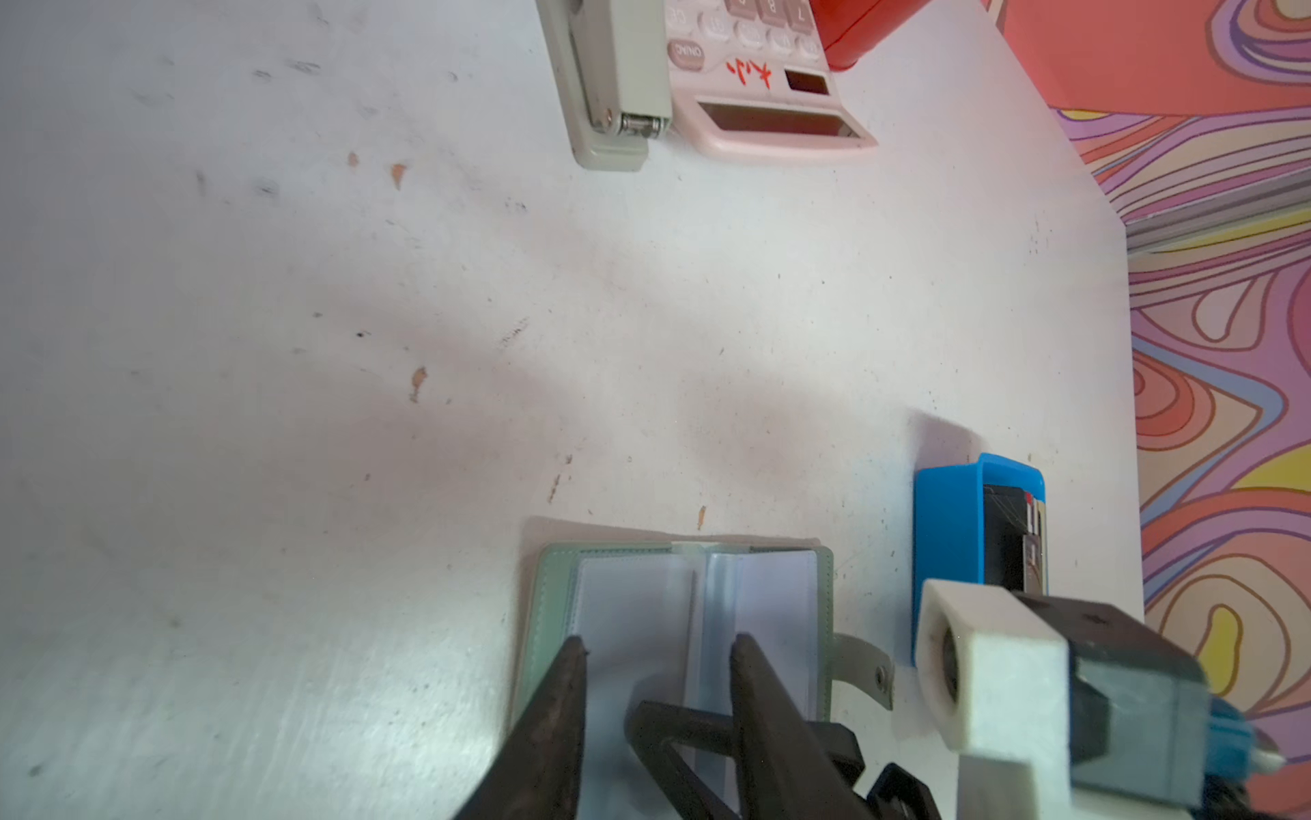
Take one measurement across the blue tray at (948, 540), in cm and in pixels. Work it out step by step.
True size ≈ 7.9 cm
Opposite edges: (913, 551), (1045, 547)
Apparent size = √((1045 - 913)² + (551 - 547)²) = 132 px
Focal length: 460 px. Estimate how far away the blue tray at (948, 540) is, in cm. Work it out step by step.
Depth = focal length · true size / apparent size = 460 · 7.9 / 132 = 27.5 cm
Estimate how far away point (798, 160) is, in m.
0.196
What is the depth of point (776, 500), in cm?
22.6
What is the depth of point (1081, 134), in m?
0.560
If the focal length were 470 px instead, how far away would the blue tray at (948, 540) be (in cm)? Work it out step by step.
Depth = focal length · true size / apparent size = 470 · 7.9 / 132 = 28.1 cm
